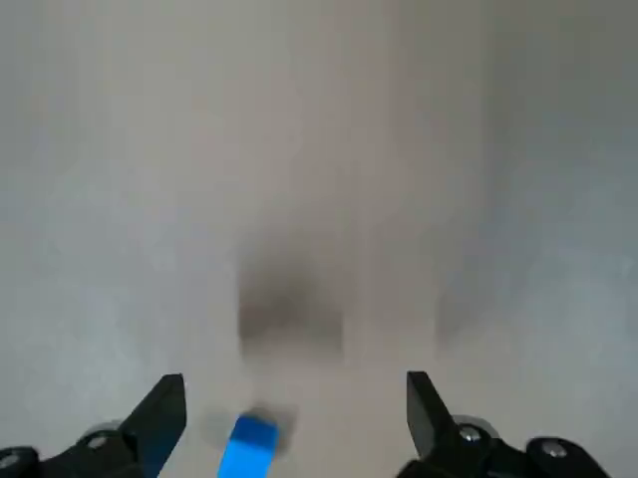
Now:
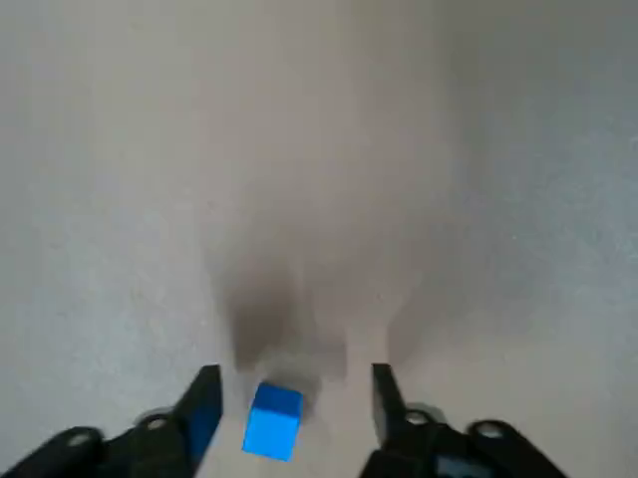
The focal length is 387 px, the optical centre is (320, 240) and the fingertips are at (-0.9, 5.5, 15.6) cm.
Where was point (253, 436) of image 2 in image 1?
[227, 467]
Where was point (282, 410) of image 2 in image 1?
[258, 443]
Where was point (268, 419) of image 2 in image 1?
[243, 451]
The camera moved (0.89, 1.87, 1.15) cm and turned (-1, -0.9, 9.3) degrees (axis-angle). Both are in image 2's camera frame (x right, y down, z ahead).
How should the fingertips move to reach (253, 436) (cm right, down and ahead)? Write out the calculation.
Match in image 1: (227, 467)
Lens distortion: small
Corrected for the turn = (227, 467) rotated by (1, 0.9, -9.3) degrees = (271, 469)
Parallax in y = 469 - 436 = 33 px
Pixels from centre = 469 - 240 = 229 px
Depth = (focal length × move down - pixels from centre × move ahead) / parallax = (387 × 1.87 - 229 × 1.15) / 33 = (723.69 - 263.35) / 33 = 460.34 / 33 = 13.9 cm
Right of the camera = (x - centre x) × depth / focal length = (253 - 320) × 13.9 / 387 = -2.4 cm
Down from the camera = (y - centre y) × depth / focal length = (436 - 240) × 13.9 / 387 = 7.0 cm
From the fingertips = (right, down, depth) - fingertips = (-2.4, 7.0, 13.9) - (-0.9, 5.5, 15.6) = (-1.5, 1.5, -1.7) cm
Between the fingers? maybe
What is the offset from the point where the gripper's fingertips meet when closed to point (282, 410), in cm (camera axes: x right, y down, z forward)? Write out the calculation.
Match in image 1: (258, 443)
Lens distortion: small
Corrected for the turn = (258, 443) rotated by (1, 0.9, -9.3) degrees = (297, 441)
Parallax in y = 441 - 410 = 31 px
Pixels from centre = 441 - 240 = 201 px
Depth = (focal length × move down - pixels from centre × move ahead) / parallax = (387 × 1.87 - 201 × 1.15) / 31 = (723.69 - 231.15) / 31 = 492.54 / 31 = 15.9 cm
Right of the camera = (x - centre x) × depth / focal length = (282 - 320) × 15.9 / 387 = -1.6 cm
Down from the camera = (y - centre y) × depth / focal length = (410 - 240) × 15.9 / 387 = 7.0 cm
From the fingertips = (right, down, depth) - fingertips = (-1.6, 7.0, 15.9) - (-0.9, 5.5, 15.6) = (-0.7, 1.5, 0.3) cm
Between the fingers? maybe
